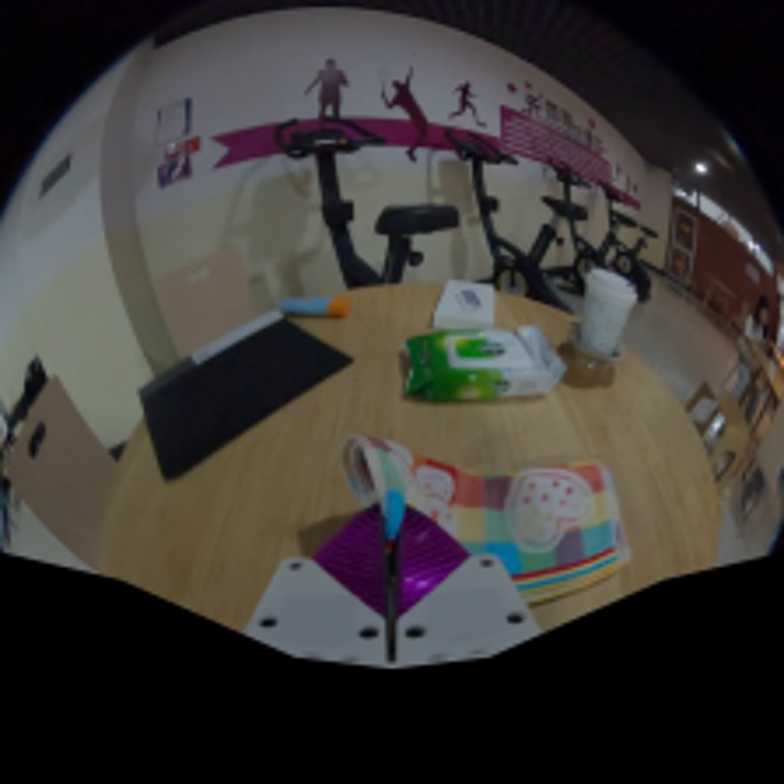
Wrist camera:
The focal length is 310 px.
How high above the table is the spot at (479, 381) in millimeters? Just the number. 28
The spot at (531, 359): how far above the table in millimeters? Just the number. 41
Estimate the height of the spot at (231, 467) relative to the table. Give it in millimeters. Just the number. 0
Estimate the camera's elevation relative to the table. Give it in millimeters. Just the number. 265
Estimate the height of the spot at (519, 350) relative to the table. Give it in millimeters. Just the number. 43
